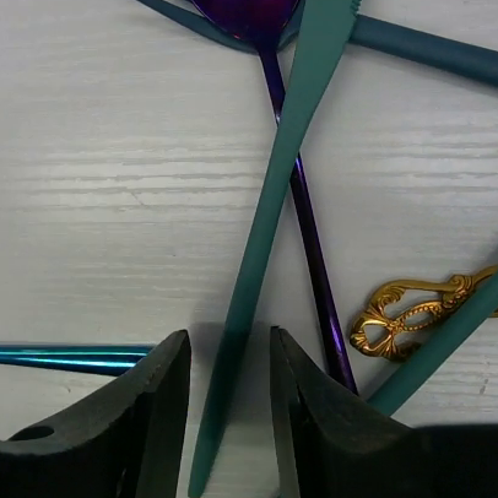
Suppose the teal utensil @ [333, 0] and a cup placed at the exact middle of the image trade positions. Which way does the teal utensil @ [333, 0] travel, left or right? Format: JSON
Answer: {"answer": "left"}
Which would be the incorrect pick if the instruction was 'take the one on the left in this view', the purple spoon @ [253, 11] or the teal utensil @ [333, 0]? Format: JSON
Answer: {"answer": "the teal utensil"}
